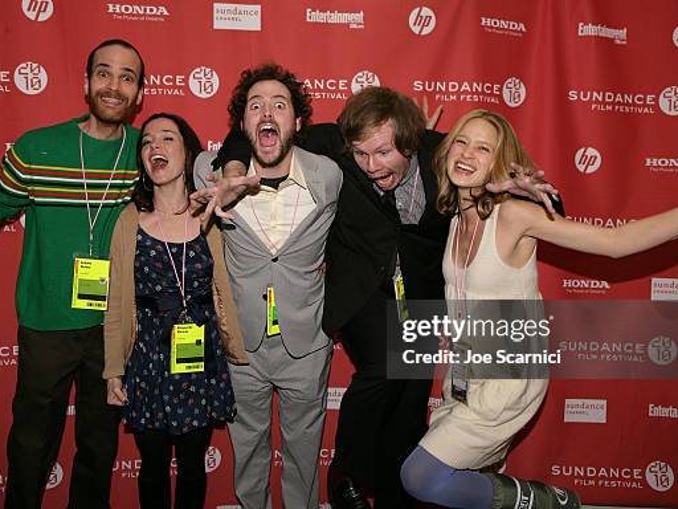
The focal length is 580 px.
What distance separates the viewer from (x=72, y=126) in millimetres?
2606

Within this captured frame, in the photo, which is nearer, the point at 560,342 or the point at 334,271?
the point at 334,271

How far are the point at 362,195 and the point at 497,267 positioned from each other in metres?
0.65

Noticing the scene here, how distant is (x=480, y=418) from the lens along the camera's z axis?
90.9 inches

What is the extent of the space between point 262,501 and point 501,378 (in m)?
1.27

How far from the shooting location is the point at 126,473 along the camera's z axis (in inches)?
127

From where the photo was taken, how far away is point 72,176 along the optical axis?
8.29 ft

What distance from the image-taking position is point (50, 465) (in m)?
2.74

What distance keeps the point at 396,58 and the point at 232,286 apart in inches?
62.3

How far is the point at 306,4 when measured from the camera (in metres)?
3.08

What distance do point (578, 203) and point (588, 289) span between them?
50 centimetres

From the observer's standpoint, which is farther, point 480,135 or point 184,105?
point 184,105

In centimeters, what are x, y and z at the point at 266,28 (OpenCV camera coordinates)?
(-39, -121, 307)

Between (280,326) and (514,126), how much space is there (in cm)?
181

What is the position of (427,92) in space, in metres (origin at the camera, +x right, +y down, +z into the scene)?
(0.48, -0.89, 3.19)

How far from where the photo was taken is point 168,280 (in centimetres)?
234

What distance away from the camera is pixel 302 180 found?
2.46m

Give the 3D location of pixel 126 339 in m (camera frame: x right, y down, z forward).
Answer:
(-0.90, 0.36, 2.39)

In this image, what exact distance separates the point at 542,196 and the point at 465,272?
43 cm

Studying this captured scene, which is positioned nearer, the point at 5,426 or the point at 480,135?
the point at 480,135

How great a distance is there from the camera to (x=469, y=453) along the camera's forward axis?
230 centimetres
